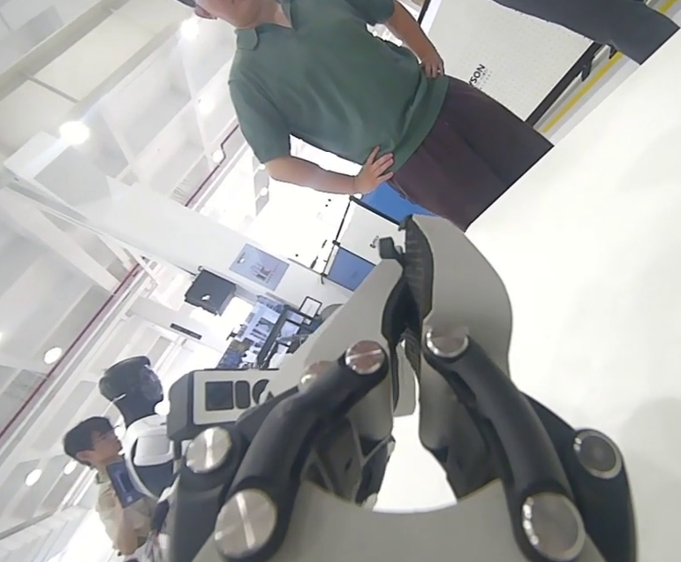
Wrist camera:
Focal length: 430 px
> Give me the direct distance from the surface at 223,135 to the surface at 367,398.
It comes to 5.16 meters.
> Compute the depth of the surface at 321,427 in camera coordinates.
0.08 meters.
> Which of the surface at 367,398 and the surface at 89,65 is the camera farther from?
Looks like the surface at 89,65.
> Report the depth value at the surface at 223,135.
It's roughly 4.79 meters from the lens.
